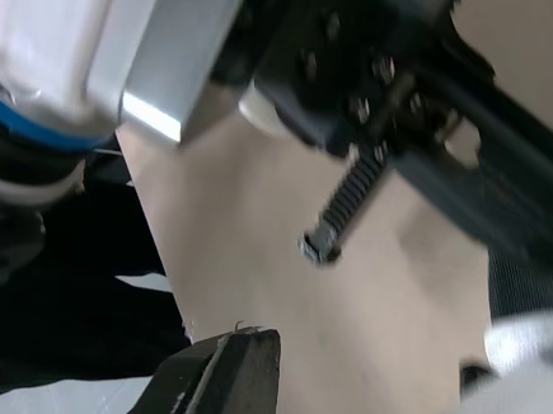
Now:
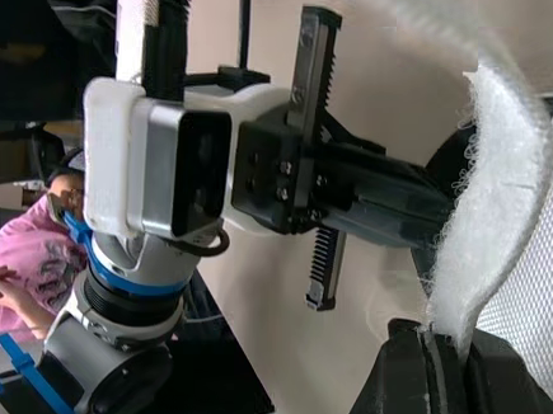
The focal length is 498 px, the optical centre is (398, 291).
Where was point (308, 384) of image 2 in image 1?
hidden
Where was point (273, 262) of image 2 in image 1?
[236, 152]
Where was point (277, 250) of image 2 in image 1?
[246, 140]
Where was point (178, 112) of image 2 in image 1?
out of view
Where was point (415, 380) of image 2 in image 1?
on the gripper
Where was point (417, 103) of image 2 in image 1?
out of view
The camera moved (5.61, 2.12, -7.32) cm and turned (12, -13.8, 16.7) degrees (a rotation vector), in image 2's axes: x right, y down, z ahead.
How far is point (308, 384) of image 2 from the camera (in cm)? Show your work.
Same point in image 1: hidden, so can't triangulate
Estimated depth ≈ 30.2 cm
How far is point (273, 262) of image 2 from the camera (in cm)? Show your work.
Same point in image 1: (236, 152)
Lens distortion: small
Without the rotation = (236, 152) rotated by (-12, 13.8, -16.7) degrees = (347, 294)
Shift in x = 347 − 273 = 74 px
Pixels from centre = 347 − 398 = -51 px
Depth = (focal length × move right − pixels from centre × move ahead) ÷ shift = (498 × 5.61 − (-51) × (-7.32)) ÷ 74 = (2793.78 − 373.32) ÷ 74 = 2420.46 ÷ 74 = 32.7 cm
